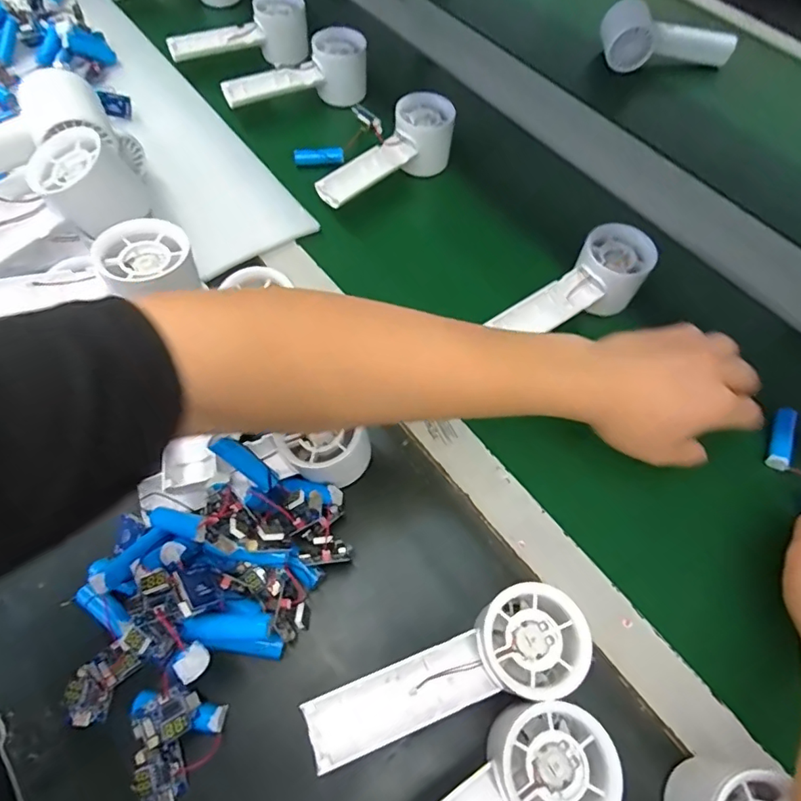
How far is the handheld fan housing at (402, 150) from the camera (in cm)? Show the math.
Endpoints: (332, 208), (445, 97)
Real size ~ 15.5 cm
Size in the image = sqrt((445 - 332)**2 + (208 - 97)**2) = 158 px
Focal length ~ 520 px
Distance from the camera = focal length * real size / size in the image = 520 * 15.5 / 158 = 51.0 cm
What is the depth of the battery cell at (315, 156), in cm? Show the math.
Endpoints: (293, 158), (344, 156)
Real size ~ 5.3 cm
Size in the image = sqrt((344 - 293)**2 + (158 - 156)**2) = 51 px
Distance from the camera = focal length * real size / size in the image = 520 * 5.3 / 51 = 54.0 cm
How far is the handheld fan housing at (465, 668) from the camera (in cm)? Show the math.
Endpoints: (303, 716), (589, 626)
Real size ~ 16.9 cm
Size in the image = sqrt((589 - 303)**2 + (716 - 626)**2) = 300 px
Distance from the camera = focal length * real size / size in the image = 520 * 16.9 / 300 = 29.3 cm
